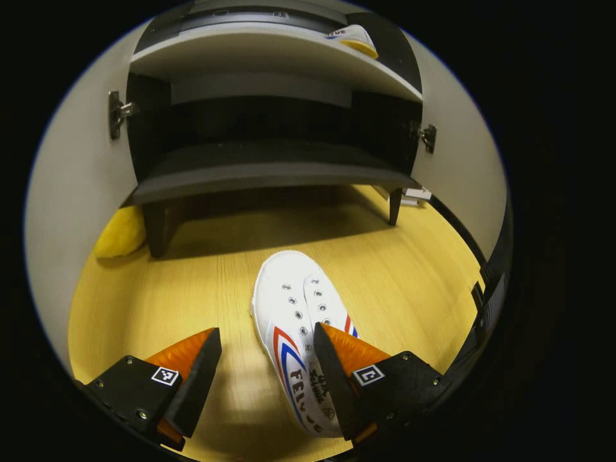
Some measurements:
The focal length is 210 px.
The z-distance from the camera to the spot at [409, 185] is 28.7 centimeters.
Measured in 3D, the distance from the spot at [363, 318] to the spot at [174, 190] is 25.9 centimeters.
Between the spot at [350, 301] and the spot at [147, 193], the one that lies farther from the camera is the spot at [350, 301].
From the viewpoint of this photo, the spot at [183, 365] is 7.5 centimeters away.
In this image, the depth of the spot at [174, 190] is roughly 16.9 centimeters.
In this image, the depth of the spot at [355, 309] is roughly 22.1 centimeters.
